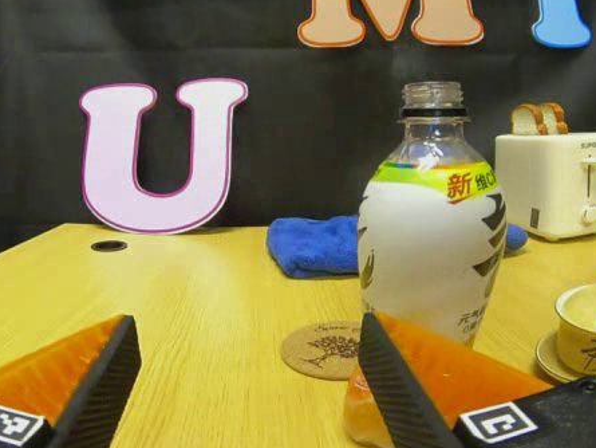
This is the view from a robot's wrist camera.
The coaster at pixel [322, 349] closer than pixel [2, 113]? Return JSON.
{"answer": true}
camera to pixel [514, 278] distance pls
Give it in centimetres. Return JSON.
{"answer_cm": 43.7}
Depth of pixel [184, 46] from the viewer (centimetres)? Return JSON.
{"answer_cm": 64.2}
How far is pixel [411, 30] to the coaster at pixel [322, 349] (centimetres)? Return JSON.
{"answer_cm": 61.6}
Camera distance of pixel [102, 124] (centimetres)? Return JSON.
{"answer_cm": 66.8}
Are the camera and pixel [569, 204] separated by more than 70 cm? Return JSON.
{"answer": false}
